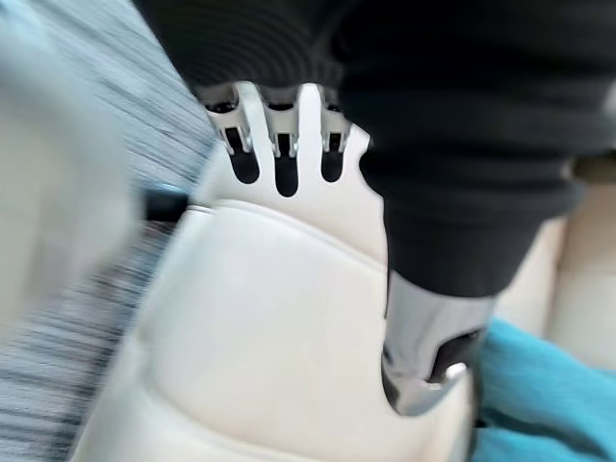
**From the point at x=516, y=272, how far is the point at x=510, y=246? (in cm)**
roughly 1 cm

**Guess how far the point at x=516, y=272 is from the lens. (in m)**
roughly 0.07 m

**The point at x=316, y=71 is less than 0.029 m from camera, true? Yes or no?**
no

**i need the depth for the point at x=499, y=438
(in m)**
roughly 0.35 m

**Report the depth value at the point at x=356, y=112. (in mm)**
roughly 60 mm

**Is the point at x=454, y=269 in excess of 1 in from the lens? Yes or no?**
yes

